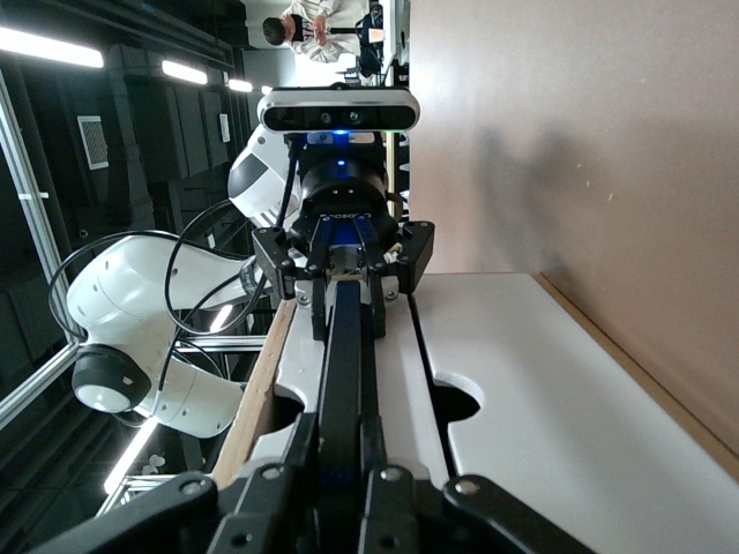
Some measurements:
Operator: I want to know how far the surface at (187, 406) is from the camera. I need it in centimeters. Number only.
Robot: 69.1
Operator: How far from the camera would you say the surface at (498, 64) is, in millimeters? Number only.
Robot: 463
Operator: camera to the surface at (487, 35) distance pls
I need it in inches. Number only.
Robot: 19.6
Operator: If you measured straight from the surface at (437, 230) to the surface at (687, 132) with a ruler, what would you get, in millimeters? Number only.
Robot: 650
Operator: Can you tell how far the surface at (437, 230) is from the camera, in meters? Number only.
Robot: 0.848
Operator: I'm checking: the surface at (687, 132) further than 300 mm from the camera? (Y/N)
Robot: N
